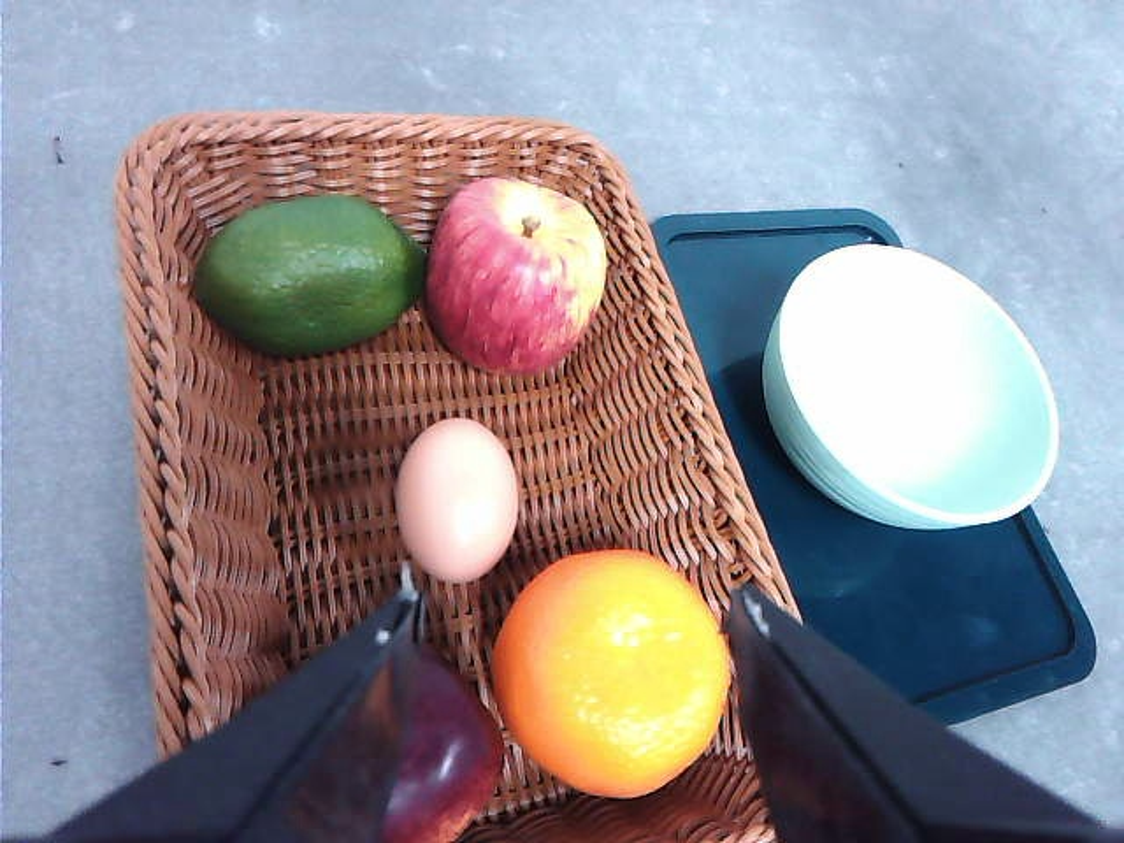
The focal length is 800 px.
- In the real world, how wide is the egg (inches)?
= 1.7
- From this photo, how wide is the green fruit (inches)?
= 2.7
- How long is the egg, measured along its longest visible side (inches)?
= 2.4
- width of the apple near (x=517, y=253) (inches)?
= 2.7
- What distance separates the green fruit near (x=309, y=273) from the apple near (x=517, y=253) (inches)?
= 2.9
